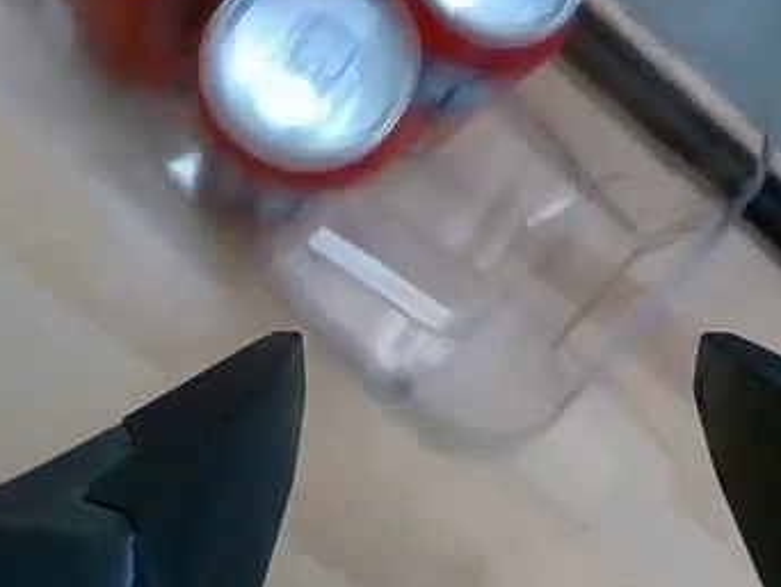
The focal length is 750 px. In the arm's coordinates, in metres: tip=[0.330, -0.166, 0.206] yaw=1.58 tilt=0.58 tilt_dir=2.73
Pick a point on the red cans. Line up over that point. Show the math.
Red cans: at (309, 53)
Going straight down, the gripper lands at: (318, 363)
Error right in the picture ~ -0.021 m
Error up in the picture ~ 0.079 m
Picture right, in the arm's axes = (cos(yaw), sin(yaw)) = (cos(1.58), sin(1.58)) = (-0.009, 1.000)
Picture up, in the arm's axes = (-sin(yaw), cos(yaw)) = (-1.000, -0.009)
Move = error right * picture right + error up * picture up = -0.021 * (-0.009, 1.000) + 0.079 * (-1.000, -0.009) = (-0.079, -0.022) m
Goal = tip + move = (0.330, -0.166) + (-0.079, -0.022) = (0.251, -0.188) m
Distance to move = sqrt((-0.079)**2 + (-0.022)**2) = 0.082 m
Lined up before moving (within 0.02 m)? 0.082 >= 0.02, so no
